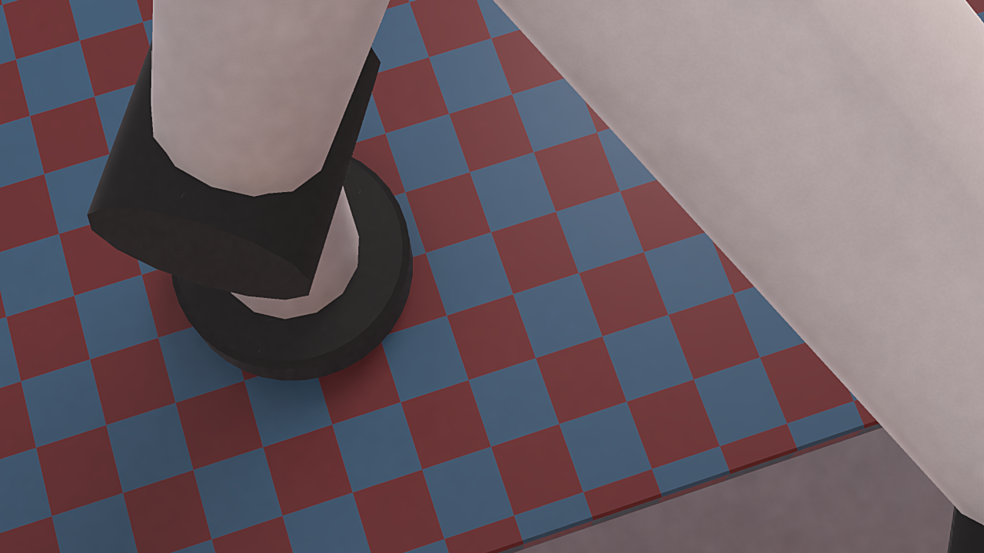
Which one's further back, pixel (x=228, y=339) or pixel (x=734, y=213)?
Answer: Pixel (x=228, y=339)
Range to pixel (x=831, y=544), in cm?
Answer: 149.1 cm
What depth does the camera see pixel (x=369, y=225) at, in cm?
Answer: 79.2 cm
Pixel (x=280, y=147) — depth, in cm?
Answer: 52.9 cm
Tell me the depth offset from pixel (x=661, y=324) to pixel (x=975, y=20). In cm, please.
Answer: -50.2 cm
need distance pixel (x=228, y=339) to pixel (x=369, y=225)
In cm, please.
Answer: 10.5 cm
